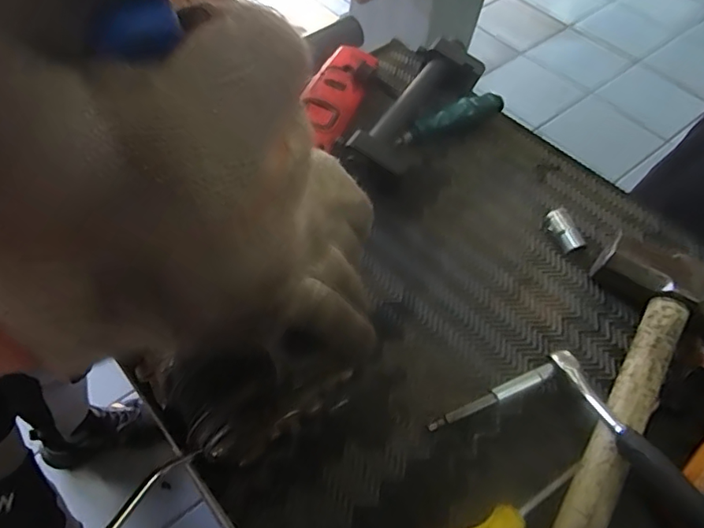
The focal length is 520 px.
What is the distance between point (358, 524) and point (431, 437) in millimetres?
79

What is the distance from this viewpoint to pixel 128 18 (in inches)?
4.34

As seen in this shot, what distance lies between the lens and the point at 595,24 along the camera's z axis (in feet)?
7.273

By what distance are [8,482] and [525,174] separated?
0.643 metres

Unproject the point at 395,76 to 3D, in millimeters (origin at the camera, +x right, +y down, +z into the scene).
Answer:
(45, -204, 580)

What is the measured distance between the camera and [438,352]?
41.4 centimetres

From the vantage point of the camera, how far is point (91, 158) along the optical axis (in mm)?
101

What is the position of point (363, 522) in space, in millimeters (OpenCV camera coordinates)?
(6, 162, 327)

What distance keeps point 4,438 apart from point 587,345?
55.9 centimetres

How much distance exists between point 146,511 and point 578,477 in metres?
0.999

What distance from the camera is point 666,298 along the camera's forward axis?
0.415 meters

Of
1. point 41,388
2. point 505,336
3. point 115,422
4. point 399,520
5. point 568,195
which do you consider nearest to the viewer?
point 399,520

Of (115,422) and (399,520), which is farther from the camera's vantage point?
(115,422)

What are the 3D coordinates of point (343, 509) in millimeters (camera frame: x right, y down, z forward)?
(-6, 156, 331)

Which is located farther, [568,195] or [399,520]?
[568,195]

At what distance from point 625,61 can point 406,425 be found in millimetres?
2213

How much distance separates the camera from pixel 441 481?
35.5 cm

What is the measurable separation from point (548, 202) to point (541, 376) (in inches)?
7.38

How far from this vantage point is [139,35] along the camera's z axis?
0.112 meters

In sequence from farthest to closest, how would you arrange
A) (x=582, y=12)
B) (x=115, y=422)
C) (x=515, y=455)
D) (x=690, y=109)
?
(x=582, y=12)
(x=690, y=109)
(x=115, y=422)
(x=515, y=455)

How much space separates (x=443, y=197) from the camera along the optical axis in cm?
50.2

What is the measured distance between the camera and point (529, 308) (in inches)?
17.37

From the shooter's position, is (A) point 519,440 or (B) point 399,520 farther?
(A) point 519,440
